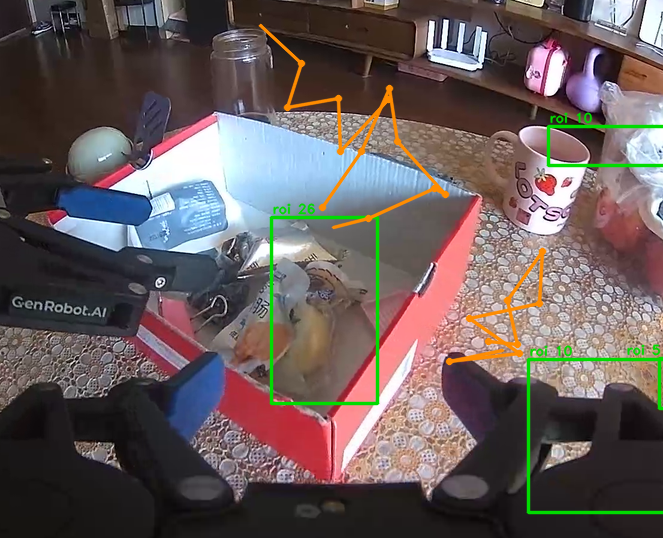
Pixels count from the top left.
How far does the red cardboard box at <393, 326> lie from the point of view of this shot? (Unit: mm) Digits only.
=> 232
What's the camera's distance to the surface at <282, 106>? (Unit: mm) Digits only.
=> 1753
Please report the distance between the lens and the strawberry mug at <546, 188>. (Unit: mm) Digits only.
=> 406
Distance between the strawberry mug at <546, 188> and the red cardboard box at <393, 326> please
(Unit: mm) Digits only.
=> 275
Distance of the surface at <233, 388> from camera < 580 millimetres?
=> yes
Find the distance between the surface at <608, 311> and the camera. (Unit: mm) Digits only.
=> 367
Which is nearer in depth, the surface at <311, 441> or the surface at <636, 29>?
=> surface at <311, 441>
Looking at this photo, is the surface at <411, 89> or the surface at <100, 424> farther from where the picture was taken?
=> surface at <411, 89>
